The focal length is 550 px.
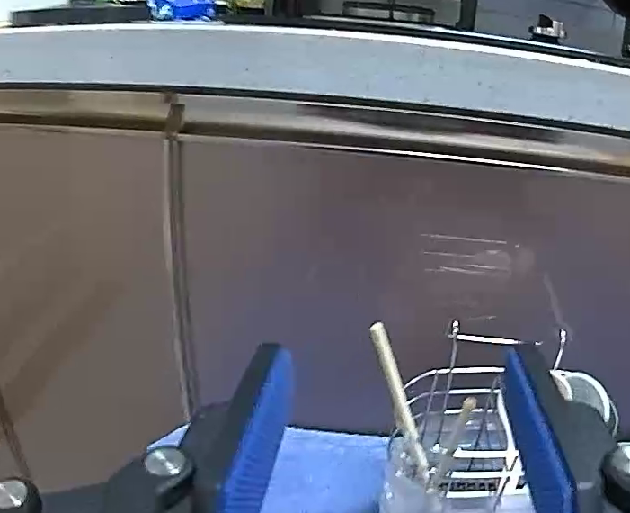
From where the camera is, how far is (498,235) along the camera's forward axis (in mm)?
392

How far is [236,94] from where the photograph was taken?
1.233 feet

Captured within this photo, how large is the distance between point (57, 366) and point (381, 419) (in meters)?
0.32

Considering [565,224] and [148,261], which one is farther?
[148,261]

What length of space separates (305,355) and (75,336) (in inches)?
8.81

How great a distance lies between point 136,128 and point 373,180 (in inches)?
7.25

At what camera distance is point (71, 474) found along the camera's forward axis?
1.920 feet

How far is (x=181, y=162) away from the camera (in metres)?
0.40

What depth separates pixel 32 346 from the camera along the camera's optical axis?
1.663ft

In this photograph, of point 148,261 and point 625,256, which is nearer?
point 625,256

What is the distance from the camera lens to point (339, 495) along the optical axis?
41.4 cm

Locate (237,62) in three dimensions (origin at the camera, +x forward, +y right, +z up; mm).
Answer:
(361, -56, 131)

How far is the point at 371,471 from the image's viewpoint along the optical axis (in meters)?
0.44

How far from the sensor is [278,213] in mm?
410

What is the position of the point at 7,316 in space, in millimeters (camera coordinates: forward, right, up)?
(497, -314, -65)

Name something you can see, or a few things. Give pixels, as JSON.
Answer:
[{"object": "shiny wire utensil holder", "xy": [465, 490]}]

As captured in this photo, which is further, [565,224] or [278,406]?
[565,224]

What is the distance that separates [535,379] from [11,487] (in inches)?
3.83
